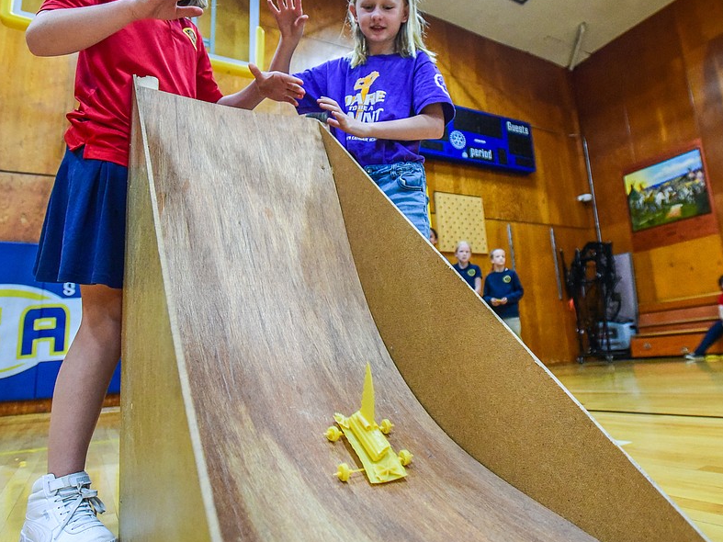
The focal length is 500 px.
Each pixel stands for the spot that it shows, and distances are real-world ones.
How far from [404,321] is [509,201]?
16.0 ft

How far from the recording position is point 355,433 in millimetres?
569

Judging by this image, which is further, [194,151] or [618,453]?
[194,151]

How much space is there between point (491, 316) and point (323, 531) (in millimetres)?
283

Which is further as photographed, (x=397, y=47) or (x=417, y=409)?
(x=397, y=47)

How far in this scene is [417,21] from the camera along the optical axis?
46.4 inches

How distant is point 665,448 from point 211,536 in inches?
43.2

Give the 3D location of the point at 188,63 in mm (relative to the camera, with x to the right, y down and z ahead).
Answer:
(-345, -422, 1026)

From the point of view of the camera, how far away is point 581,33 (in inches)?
216

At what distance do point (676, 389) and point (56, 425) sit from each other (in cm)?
231

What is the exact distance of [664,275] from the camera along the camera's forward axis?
5.00m

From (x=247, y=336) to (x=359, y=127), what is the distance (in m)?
0.49

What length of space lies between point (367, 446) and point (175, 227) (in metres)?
0.40

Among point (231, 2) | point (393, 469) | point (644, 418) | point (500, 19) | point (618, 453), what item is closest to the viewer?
point (618, 453)

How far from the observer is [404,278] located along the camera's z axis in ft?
2.35

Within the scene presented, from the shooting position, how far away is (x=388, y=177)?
1.02 meters

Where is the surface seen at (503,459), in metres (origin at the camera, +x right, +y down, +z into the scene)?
(0.16, 0.21, 0.56)

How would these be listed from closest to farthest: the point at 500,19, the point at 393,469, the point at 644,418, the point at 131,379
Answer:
1. the point at 393,469
2. the point at 131,379
3. the point at 644,418
4. the point at 500,19

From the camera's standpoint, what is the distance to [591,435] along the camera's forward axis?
46 cm

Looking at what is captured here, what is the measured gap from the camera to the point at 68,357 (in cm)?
82

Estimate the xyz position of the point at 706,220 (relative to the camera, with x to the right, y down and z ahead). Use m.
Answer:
(3.50, -0.52, 4.66)

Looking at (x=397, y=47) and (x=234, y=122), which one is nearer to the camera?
(x=234, y=122)

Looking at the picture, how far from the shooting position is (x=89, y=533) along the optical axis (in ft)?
2.44
